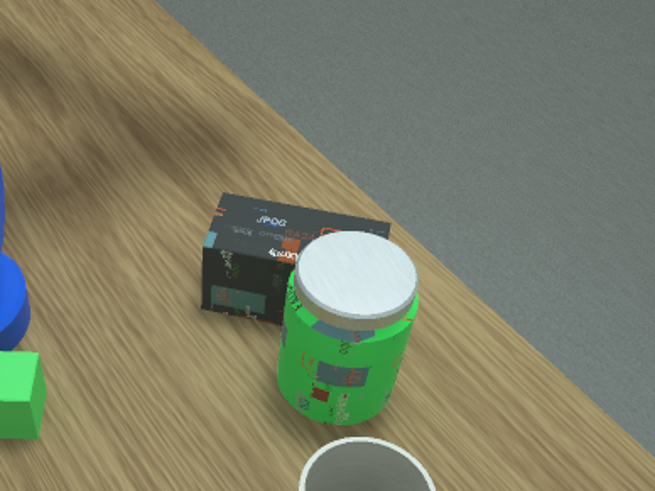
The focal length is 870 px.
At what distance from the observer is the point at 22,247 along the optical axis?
0.699 meters

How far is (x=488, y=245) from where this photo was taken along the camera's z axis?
2143 mm

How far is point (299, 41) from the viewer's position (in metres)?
2.712

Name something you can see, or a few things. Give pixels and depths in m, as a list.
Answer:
- jar [346,326]: 0.537 m

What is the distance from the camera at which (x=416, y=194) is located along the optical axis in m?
2.249

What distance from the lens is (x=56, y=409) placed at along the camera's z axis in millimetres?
588

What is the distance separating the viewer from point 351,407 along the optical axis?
590 mm

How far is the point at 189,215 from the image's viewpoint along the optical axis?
750mm
